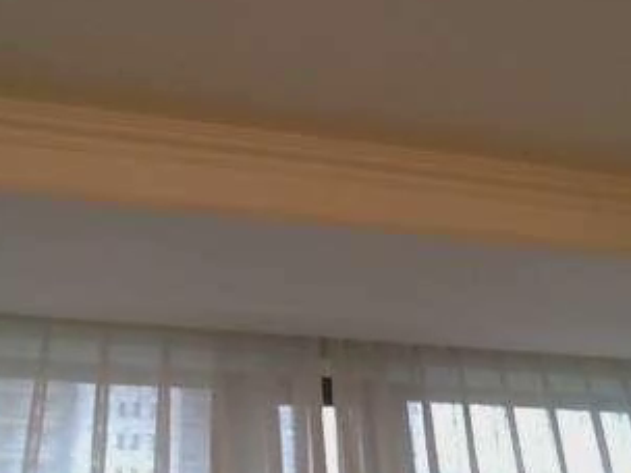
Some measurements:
1. Let me know the depth of point (272, 409).
~263 centimetres.
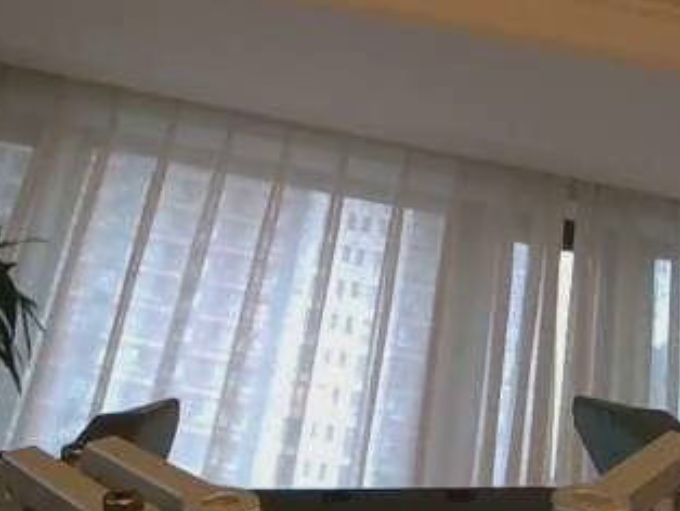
2. Let me know the depth of point (299, 232).
~260 centimetres.
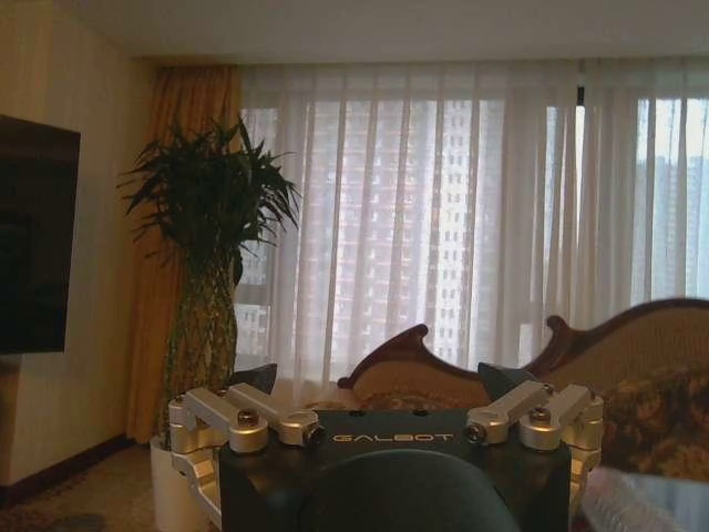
3. Let me know the depth of point (542, 279).
~230 centimetres.
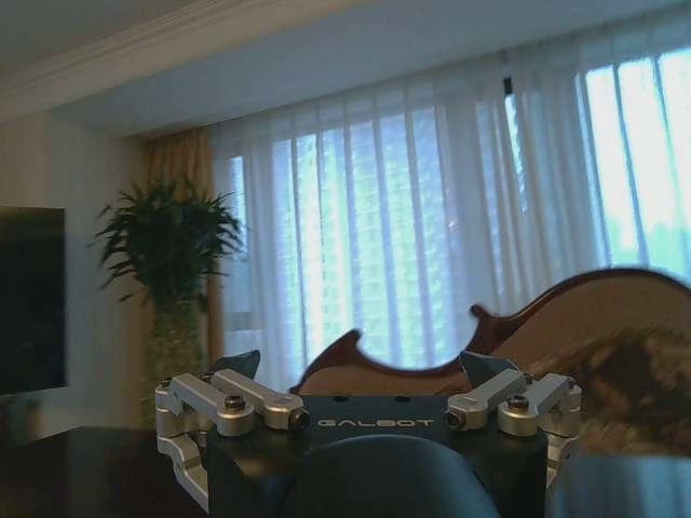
4. Let me know the depth of point (337, 362).
~188 centimetres.
